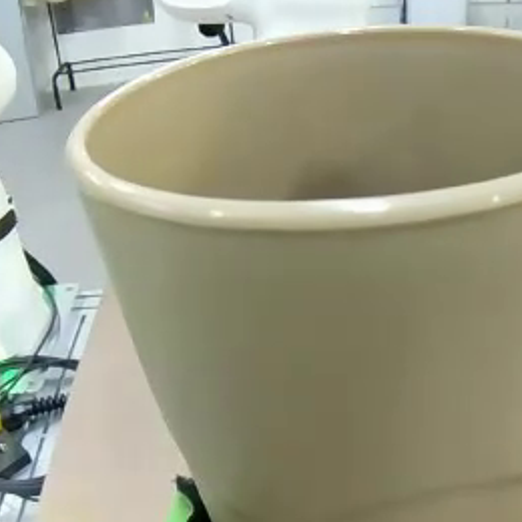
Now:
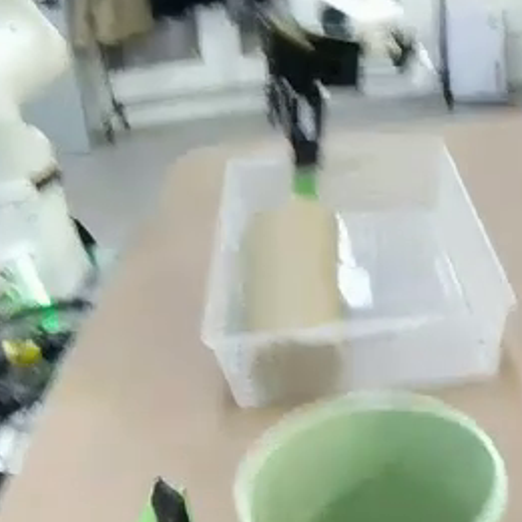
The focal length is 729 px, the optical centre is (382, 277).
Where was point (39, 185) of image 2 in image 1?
out of view
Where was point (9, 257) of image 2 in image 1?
out of view
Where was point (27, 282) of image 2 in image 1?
out of view
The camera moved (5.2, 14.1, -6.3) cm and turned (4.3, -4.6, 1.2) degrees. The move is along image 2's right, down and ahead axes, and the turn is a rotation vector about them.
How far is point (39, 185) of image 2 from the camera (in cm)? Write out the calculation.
Same point in image 1: out of view, so can't triangulate
Depth ~ 87.7 cm
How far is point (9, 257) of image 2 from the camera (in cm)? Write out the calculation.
Same point in image 1: out of view, so can't triangulate
Depth ~ 89.2 cm
